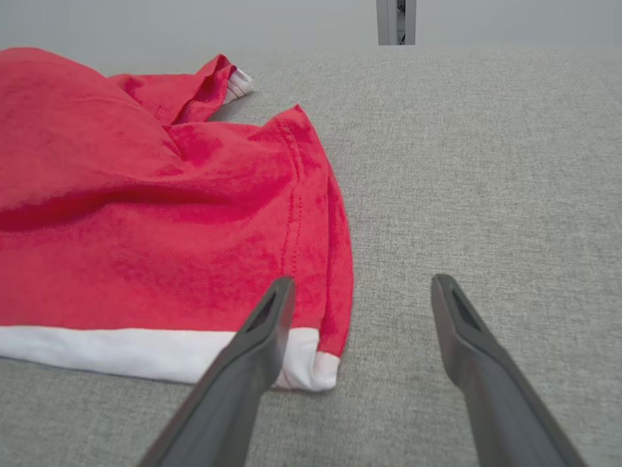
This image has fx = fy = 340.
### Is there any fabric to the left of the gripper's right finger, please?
Yes, there is fabric to the left of that finger.

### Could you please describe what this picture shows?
A red piece of fabric with a white border lies crumpled on a grey textured surface, with two dark gripper fingers in the foreground.

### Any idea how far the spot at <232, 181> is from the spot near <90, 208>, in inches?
Roughly 2.5 in.

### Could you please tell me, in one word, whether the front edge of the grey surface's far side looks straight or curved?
Straight

